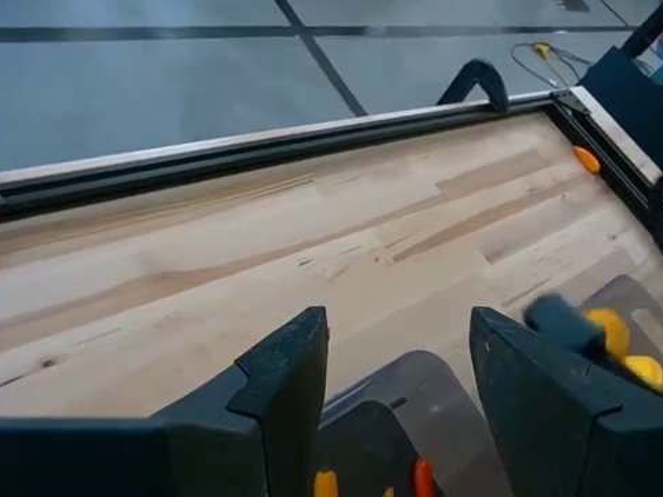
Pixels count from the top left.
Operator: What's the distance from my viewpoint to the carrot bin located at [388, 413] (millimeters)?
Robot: About 350 millimeters.
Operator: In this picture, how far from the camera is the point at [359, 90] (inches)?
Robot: About 83.1 inches.
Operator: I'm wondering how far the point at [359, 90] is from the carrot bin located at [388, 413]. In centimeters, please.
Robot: About 197.0 centimeters.
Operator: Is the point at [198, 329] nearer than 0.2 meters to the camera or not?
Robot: No.
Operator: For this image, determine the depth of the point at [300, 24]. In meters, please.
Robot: About 2.231 meters.
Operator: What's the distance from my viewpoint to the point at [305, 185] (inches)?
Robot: About 17.7 inches.
